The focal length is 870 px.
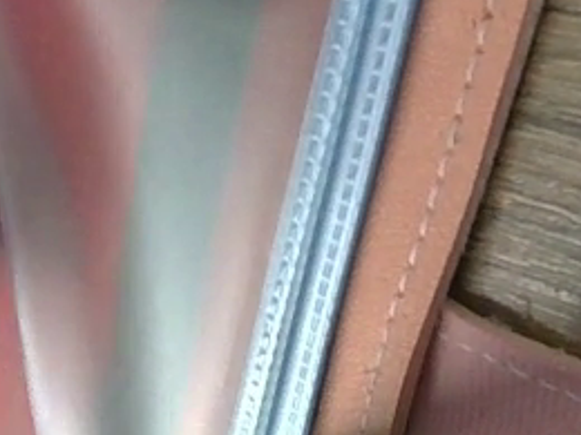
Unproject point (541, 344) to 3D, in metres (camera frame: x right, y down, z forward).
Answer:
(0.022, 0.011, 0.076)

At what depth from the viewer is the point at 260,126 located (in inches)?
3.44

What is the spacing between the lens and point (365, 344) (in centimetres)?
8.7

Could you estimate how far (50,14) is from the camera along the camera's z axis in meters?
0.10

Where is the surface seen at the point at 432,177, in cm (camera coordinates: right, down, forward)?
(1.3, -0.4, 7.6)

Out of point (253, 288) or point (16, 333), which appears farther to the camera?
point (16, 333)

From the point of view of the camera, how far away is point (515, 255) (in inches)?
2.98

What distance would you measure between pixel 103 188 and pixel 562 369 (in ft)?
0.20

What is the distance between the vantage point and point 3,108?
11.5cm

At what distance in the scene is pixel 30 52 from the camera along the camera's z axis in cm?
11.0

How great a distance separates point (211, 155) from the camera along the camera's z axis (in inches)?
3.69

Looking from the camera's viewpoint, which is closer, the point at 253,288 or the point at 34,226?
the point at 253,288

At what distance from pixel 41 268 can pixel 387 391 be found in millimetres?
56

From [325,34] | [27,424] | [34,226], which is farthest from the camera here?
[27,424]

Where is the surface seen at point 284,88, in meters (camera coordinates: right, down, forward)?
(0.000, -0.012, 0.084)

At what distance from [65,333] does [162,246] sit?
0.03 m

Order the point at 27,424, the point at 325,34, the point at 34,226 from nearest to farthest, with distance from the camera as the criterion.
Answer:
the point at 325,34 < the point at 34,226 < the point at 27,424

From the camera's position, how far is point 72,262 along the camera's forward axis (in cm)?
11.7

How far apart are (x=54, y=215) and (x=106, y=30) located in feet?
0.09

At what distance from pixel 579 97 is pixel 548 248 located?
1.4 centimetres

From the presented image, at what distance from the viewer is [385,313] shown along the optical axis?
0.08 metres
